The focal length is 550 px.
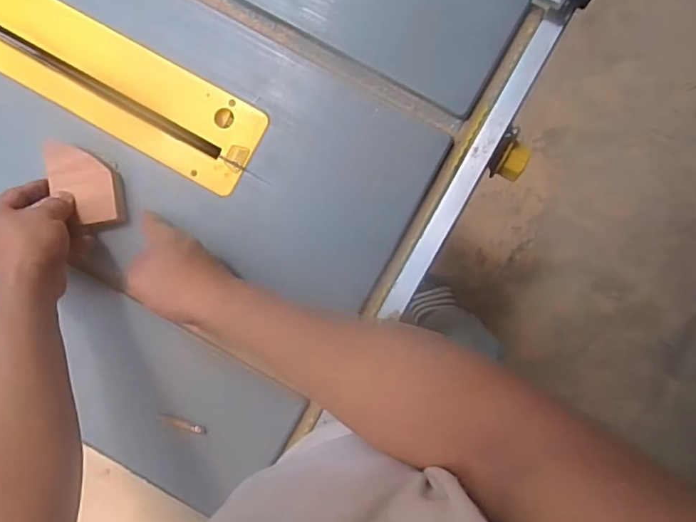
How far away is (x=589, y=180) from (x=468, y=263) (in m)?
0.348

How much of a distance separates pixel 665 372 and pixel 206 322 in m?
1.134

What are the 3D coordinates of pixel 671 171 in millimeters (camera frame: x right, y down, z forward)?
(707, -196, 1202)

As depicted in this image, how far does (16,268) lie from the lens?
17.75 inches

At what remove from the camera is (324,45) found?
56.7cm

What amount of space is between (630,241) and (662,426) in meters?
0.417

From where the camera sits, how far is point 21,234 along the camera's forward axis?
0.471 meters

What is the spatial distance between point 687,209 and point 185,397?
116.8cm

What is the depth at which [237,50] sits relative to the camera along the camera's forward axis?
1.865 feet

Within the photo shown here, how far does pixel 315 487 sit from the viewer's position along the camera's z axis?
350mm

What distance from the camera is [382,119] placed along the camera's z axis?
0.549 metres

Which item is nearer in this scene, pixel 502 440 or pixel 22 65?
pixel 502 440

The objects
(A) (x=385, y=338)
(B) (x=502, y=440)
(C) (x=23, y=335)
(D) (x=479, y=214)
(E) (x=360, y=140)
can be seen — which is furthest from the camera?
(D) (x=479, y=214)

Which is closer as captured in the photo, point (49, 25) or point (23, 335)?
point (23, 335)

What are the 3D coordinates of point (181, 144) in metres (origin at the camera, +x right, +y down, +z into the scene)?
(-0.171, -0.119, 0.567)

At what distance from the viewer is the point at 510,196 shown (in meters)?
1.353

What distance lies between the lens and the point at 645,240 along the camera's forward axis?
4.114 feet

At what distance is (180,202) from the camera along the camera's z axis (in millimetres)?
577

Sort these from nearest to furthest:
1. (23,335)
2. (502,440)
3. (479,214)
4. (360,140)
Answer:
(502,440)
(23,335)
(360,140)
(479,214)

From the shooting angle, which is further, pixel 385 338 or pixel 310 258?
pixel 310 258

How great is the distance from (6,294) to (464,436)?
36.5 cm

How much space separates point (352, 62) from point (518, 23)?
170mm

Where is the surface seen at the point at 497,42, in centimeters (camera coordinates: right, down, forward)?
(15.0, -22.0, 55.4)
